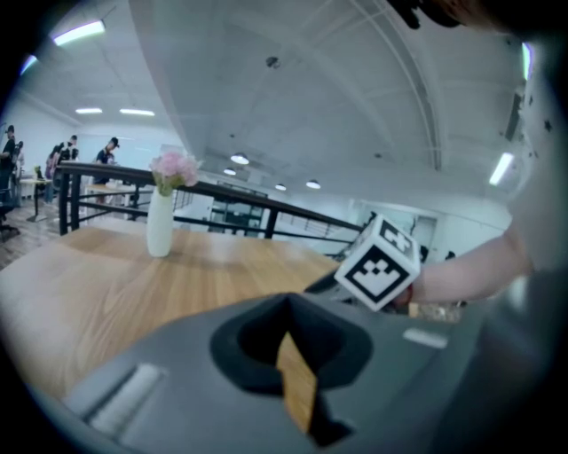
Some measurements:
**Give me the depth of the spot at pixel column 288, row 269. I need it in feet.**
I'd say 1.6 ft.

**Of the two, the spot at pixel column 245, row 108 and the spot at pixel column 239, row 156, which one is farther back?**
The spot at pixel column 239, row 156, by depth.

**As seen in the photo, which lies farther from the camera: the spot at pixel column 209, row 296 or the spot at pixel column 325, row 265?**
the spot at pixel column 325, row 265

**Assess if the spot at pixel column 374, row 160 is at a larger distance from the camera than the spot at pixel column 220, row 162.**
no

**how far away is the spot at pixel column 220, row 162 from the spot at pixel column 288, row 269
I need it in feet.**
~20.2 ft

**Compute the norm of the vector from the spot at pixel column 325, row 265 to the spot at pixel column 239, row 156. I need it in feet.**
Straight line: 12.6 ft.

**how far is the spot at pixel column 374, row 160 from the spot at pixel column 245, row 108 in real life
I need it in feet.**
Roughly 13.3 ft in a straight line.

